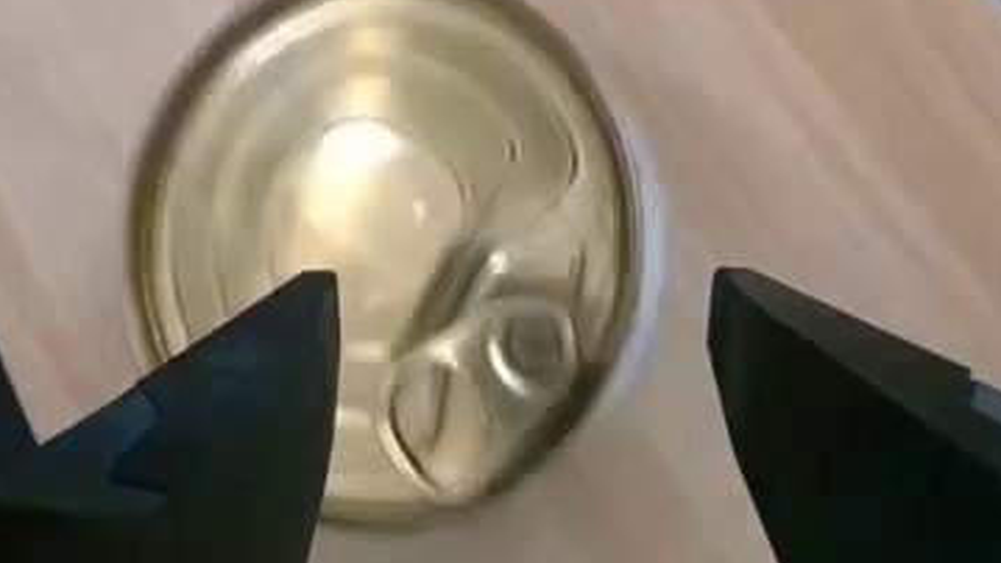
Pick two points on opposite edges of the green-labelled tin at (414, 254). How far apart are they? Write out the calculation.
Physical span: about 7.8 cm
Opposite edges: (202, 62), (584, 408)
Span in pixels = sqrt((584 - 202)^2 + (408 - 62)^2) = 515 px
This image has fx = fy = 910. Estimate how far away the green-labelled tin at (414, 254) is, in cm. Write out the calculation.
Distance from the camera = focal length * physical span / span in pixels = 910 * 7.8 / 515 = 13.8 cm
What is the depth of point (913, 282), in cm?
14.7
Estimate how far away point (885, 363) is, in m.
0.078
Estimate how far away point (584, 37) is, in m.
0.172
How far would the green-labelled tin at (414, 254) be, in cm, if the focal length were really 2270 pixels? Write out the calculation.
Distance from the camera = focal length * physical span / span in pixels = 2270 * 7.8 / 515 = 34.4 cm
